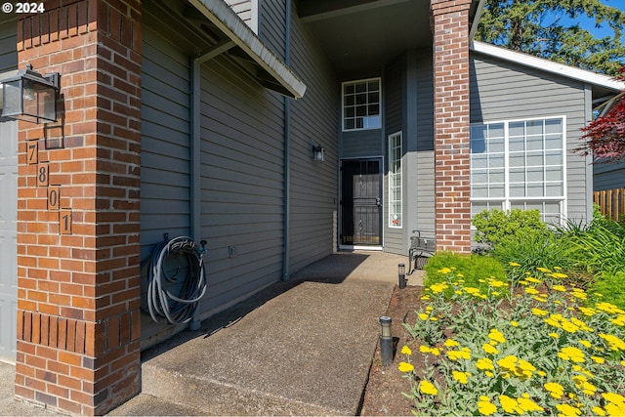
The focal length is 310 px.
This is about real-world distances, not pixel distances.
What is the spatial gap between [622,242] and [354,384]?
3.42 m

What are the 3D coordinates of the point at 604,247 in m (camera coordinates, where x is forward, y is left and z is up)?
(3.33, -3.12, -0.42)

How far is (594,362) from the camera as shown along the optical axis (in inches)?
76.4

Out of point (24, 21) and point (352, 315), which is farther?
point (352, 315)

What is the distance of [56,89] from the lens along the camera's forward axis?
1804 millimetres

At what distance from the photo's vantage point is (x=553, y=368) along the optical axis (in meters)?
1.76

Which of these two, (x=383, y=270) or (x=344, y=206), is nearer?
(x=383, y=270)

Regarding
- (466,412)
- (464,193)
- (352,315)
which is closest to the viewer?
(466,412)

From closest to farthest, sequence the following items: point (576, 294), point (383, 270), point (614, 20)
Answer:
point (576, 294) < point (383, 270) < point (614, 20)

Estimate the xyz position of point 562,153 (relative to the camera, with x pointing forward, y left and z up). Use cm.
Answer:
(544, -437, 95)

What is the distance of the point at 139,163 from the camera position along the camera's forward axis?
1984 mm

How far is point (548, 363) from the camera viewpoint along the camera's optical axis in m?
1.73

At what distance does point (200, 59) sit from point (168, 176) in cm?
112

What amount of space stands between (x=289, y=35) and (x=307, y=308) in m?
4.02

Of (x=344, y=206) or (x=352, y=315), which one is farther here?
(x=344, y=206)

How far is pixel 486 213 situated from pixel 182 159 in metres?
4.33

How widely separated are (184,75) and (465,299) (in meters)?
2.99

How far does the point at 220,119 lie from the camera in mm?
3125

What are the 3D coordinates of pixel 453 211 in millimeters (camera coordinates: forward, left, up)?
(3570, -1616, -34)

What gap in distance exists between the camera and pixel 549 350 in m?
1.89

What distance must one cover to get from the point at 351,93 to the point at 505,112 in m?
3.34

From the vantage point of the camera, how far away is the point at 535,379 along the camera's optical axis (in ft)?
5.45

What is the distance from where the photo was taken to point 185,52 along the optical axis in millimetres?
2684
